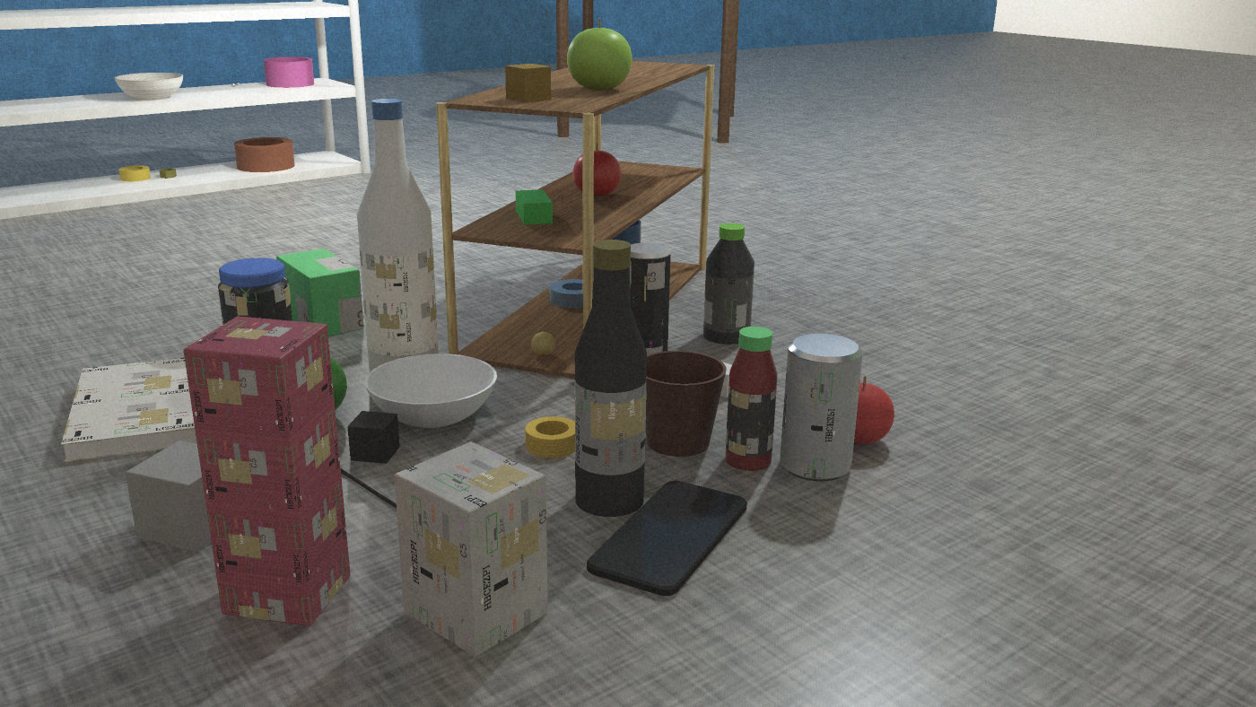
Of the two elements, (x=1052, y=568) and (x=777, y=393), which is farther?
(x=777, y=393)

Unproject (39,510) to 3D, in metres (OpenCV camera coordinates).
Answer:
(-0.499, 0.133, 0.916)

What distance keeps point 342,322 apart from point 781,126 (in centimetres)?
169.8

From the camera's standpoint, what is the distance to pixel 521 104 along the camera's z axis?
3.736 feet

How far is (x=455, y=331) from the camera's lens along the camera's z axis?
48.44 inches

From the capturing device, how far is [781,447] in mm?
1002

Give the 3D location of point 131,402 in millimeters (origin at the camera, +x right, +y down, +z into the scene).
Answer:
(-495, 49, 1080)

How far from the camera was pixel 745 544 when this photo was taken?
88.3 centimetres

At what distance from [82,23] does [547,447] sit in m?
1.29

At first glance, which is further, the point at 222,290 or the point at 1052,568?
the point at 222,290

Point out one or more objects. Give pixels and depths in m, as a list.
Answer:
- bottle (610, 392): 0.878 m
- block (373, 437): 0.997 m

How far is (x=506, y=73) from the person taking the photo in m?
1.16

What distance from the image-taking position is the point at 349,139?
2506 mm

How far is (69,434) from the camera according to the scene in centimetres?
101.0

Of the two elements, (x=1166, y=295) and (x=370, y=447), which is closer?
(x=370, y=447)

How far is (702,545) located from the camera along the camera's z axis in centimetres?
86.4

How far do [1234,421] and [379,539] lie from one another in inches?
34.16

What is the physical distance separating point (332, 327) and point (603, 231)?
0.36 meters
